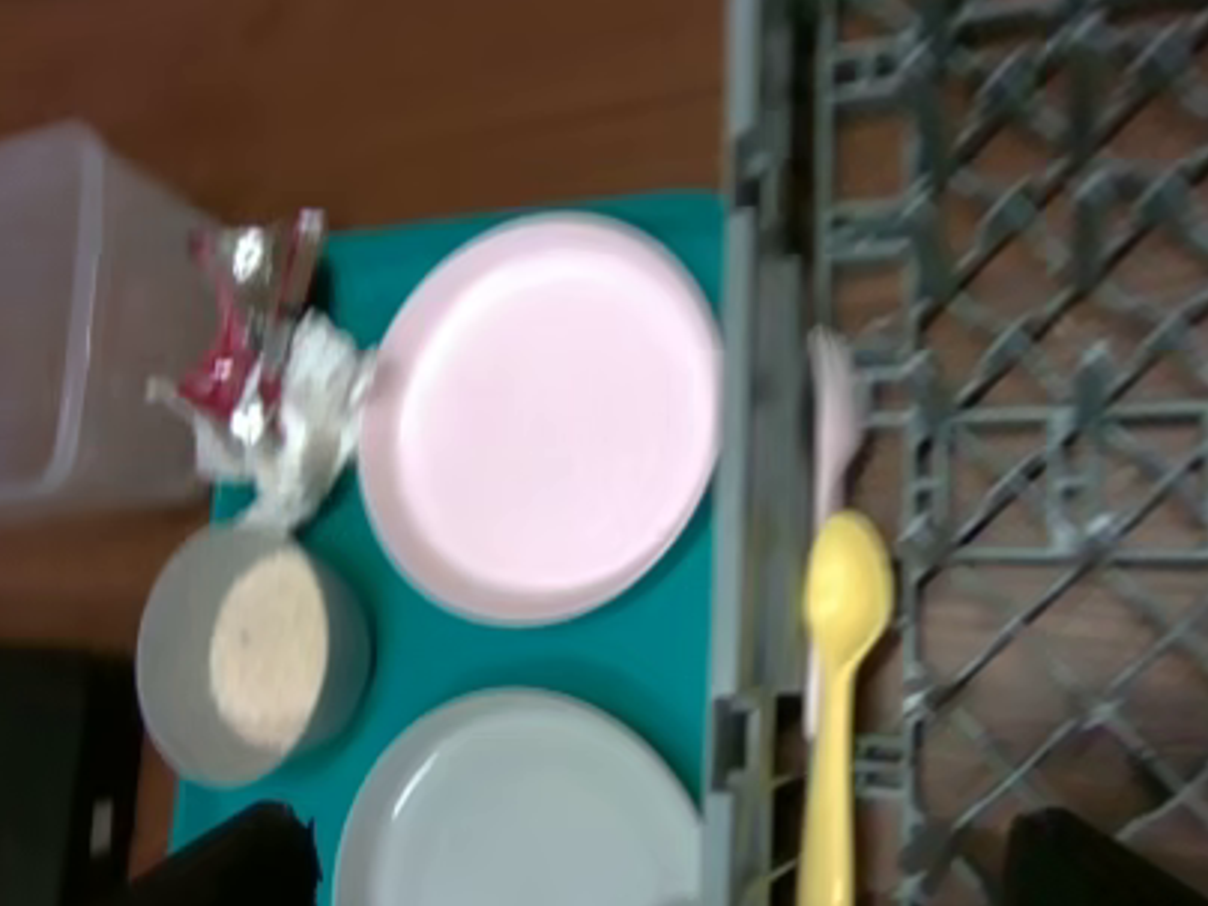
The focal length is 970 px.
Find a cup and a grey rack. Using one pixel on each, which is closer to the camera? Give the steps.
Cup: at (207, 755), depth ≈ 46.2 cm
Grey rack: at (1185, 210), depth ≈ 35.1 cm
Depths: 35.1 < 46.2
Closer: grey rack
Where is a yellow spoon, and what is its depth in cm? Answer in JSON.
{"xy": [847, 584], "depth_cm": 33.9}
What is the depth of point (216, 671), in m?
0.491
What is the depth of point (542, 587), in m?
0.437
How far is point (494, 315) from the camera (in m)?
0.469
